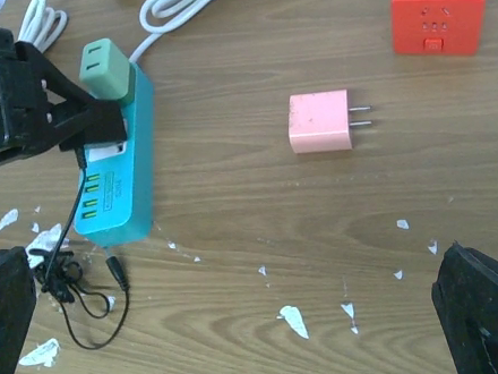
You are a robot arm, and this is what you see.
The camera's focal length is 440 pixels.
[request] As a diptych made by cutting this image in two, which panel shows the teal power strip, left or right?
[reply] Left
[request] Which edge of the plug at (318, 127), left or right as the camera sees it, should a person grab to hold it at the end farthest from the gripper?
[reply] Right
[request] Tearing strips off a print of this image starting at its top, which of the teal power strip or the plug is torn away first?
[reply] The plug
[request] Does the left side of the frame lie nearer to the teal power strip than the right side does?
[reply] Yes
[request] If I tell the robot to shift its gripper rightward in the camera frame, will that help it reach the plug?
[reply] Yes
